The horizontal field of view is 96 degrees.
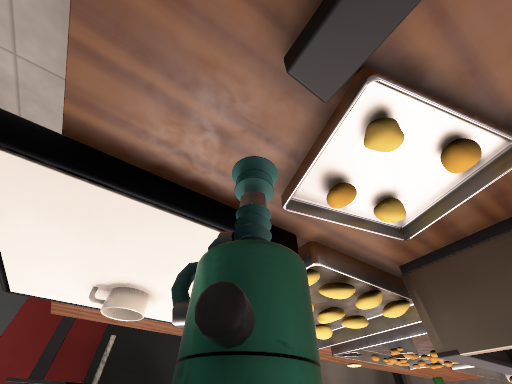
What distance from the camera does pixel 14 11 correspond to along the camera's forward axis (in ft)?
2.814

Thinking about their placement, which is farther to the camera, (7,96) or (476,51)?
(7,96)

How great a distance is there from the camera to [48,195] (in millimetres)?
322

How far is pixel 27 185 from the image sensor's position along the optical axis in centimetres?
30.9

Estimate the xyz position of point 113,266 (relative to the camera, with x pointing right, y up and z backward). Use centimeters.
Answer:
(-28.9, -15.1, -46.4)

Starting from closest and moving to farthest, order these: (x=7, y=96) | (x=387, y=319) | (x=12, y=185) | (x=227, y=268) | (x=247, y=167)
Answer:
(x=227, y=268) < (x=247, y=167) < (x=12, y=185) < (x=387, y=319) < (x=7, y=96)

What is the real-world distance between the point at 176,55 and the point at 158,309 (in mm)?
639

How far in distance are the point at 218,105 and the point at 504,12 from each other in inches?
11.61

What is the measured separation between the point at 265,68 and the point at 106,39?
0.166 meters

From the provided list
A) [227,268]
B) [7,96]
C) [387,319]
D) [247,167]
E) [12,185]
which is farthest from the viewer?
[7,96]

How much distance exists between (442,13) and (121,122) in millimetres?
371

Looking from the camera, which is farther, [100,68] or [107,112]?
[107,112]

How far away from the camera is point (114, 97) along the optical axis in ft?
0.906

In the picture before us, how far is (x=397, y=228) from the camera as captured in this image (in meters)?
0.438

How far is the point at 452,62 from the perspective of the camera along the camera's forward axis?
9.66 inches

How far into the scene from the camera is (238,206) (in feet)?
1.345

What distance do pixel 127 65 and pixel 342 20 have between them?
0.222m

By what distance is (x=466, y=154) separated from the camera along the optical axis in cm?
28.9

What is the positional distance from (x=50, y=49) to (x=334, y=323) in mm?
1567

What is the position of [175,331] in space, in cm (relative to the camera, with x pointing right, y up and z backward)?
(-33.8, -58.6, -96.0)

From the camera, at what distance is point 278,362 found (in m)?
0.050

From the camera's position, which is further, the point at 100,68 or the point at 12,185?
the point at 12,185

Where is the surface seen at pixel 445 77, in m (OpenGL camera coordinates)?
(0.212, 0.128, -0.256)
